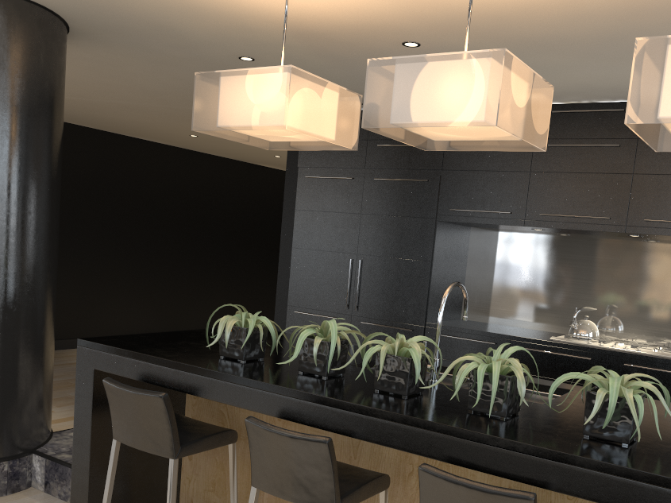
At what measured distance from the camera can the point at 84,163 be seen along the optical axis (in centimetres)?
879

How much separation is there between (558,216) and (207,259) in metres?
6.59

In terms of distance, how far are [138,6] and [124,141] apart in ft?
18.6

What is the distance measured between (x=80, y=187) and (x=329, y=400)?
718 cm

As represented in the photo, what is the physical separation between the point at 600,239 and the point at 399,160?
5.65 ft

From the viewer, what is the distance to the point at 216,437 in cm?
296

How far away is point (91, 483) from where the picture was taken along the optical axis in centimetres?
313

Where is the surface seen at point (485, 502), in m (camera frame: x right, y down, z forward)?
(0.43, 0.72, 1.95)

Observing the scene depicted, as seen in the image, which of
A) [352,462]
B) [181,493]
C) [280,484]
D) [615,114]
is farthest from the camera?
[615,114]

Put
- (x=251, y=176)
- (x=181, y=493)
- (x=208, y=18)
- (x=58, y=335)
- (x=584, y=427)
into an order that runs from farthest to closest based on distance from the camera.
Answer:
(x=251, y=176)
(x=58, y=335)
(x=208, y=18)
(x=181, y=493)
(x=584, y=427)

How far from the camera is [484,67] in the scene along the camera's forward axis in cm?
246

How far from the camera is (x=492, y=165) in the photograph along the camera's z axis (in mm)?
5388

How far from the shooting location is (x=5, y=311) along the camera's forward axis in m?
3.89

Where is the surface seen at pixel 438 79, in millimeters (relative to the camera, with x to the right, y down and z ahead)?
(365, -601, 2555)

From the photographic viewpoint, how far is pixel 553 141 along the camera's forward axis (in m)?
5.14

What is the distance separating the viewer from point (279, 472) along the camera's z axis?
7.93 ft

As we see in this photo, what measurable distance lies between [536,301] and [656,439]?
371 cm

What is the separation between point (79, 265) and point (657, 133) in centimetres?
759

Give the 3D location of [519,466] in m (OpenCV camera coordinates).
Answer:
(0.55, 0.63, 2.01)

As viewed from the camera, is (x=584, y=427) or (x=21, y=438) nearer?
(x=584, y=427)

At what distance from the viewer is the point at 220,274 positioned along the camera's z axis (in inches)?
429

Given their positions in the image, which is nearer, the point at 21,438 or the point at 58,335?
the point at 21,438

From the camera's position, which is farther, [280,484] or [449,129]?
[449,129]
